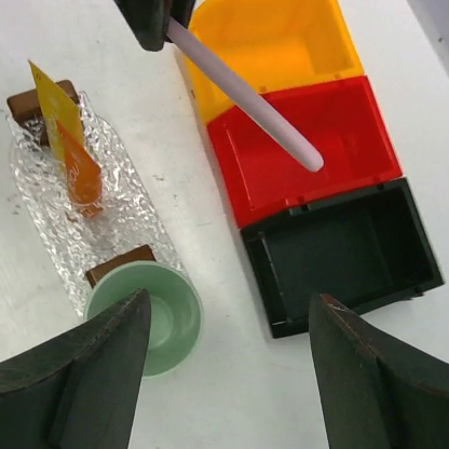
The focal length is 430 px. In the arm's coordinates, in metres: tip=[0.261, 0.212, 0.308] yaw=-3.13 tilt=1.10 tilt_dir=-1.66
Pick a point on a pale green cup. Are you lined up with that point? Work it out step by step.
Pale green cup: pixel (177, 309)
Spot straight below the gripper: (175, 327)
Offset right in the image: about 0.000 m
Offset up in the image: about 0.016 m
Image right, in the arm's axes = (cos(yaw), sin(yaw)) = (cos(-3.13), sin(-3.13)) = (-1.000, -0.012)
Image up, in the arm's axes = (-sin(yaw), cos(yaw)) = (0.012, -1.000)
Move = offset right * image right + offset up * image up = 0.000 * (-1.000, -0.012) + 0.016 * (0.012, -1.000) = (0.000, -0.016) m
Goal = tip + move = (0.261, 0.212) + (0.000, -0.016) = (0.261, 0.196) m
Length of the move = sqrt(0.000^2 + (-0.016)^2) = 0.016 m
Lined up (within 0.02 m)? 0.016 < 0.02, so yes
